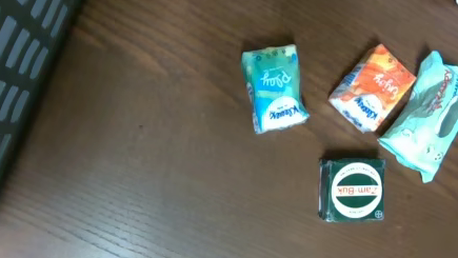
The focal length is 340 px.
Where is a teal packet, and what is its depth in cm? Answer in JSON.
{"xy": [419, 137], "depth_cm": 34.0}
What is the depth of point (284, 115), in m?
0.32
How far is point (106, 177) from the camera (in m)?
0.32
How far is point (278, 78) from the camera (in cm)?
31.2
